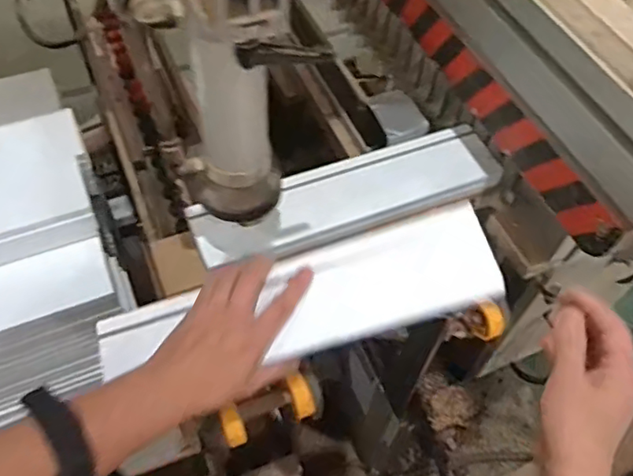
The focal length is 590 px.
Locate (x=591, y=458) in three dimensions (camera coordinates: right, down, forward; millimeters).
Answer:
(183, 146, 390)

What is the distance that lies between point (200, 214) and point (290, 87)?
504mm

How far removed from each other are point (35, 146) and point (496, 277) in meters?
0.512

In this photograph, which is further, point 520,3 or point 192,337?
point 520,3

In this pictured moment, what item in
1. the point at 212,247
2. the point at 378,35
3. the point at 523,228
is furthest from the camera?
the point at 378,35

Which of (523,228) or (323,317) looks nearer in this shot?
(323,317)

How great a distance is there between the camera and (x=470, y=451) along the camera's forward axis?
1287mm

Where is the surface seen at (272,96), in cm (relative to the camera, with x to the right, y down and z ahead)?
(-7.6, -24.7, 102.5)

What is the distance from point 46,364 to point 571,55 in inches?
25.02

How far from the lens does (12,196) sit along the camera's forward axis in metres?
0.634

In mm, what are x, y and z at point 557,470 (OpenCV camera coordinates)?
(161, 155, 393)

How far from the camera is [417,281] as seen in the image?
49.3cm

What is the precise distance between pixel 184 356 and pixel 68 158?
32.2cm

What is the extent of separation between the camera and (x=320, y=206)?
24.60 inches

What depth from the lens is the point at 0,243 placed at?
624 millimetres

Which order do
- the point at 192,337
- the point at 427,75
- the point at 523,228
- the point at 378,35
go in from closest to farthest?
the point at 192,337, the point at 523,228, the point at 427,75, the point at 378,35

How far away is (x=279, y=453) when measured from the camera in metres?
0.889

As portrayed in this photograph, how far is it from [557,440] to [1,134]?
640mm

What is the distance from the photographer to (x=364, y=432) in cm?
128.7

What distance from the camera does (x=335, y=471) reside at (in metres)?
1.356

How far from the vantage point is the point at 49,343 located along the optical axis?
25.72 inches

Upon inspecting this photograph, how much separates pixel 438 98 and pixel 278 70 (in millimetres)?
382

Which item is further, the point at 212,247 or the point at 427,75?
the point at 427,75
